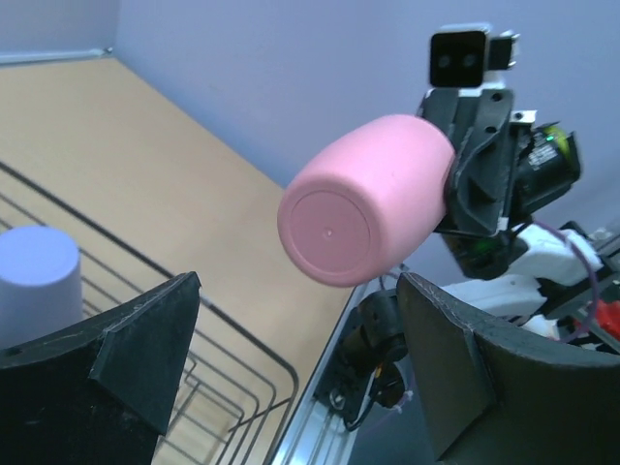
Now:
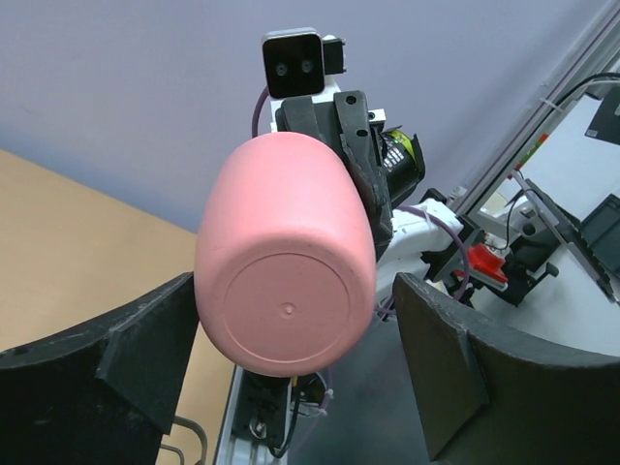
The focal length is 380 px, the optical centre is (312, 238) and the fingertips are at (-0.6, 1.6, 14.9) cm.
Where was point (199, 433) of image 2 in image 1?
[293, 375]
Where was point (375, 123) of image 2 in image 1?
[520, 124]
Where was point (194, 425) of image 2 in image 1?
[289, 368]
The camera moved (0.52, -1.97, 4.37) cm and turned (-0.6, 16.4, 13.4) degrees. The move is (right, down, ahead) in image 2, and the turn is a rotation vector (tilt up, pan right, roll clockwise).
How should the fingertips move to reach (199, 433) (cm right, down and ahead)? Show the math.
Same point in image 1: (293, 375)
Lens distortion: small
Without the rotation = (293, 375) rotated by (0.6, -16.4, -13.4) degrees = (215, 390)
Disparity in y = 390 − 433 = -43 px
Pixels from centre = 390 − 238 = 152 px
Depth = (focal length × move down − pixels from centre × move ahead) ÷ disparity = (380 × (-1.97) − 152 × 4.37) ÷ (-43) = (-748.6 − 664.24) ÷ (-43) = -1412.84 ÷ (-43) = 32.9 cm
Right of the camera ≈ -9.9 cm
Down from the camera ≈ 17.1 cm
Offset = (right, down, depth) − fingertips = (-9.9, 17.1, 32.9) − (-0.6, 1.6, 14.9) = (-9.3, 15.5, 18.0) cm
Would closing now pinch that exact spot? no
